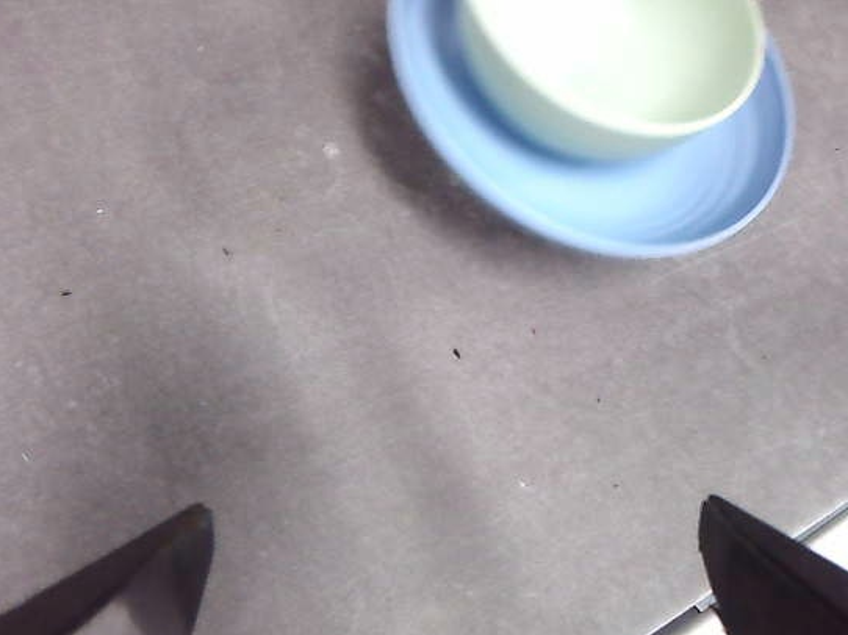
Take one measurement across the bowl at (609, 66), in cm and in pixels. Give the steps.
Actual span ≈ 14.4 cm
Opposite edges: (470, 66), (762, 66)
Apparent span = 762 - 470 = 292 px
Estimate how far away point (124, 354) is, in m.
0.32
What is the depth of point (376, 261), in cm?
36.1
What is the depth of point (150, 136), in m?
0.37
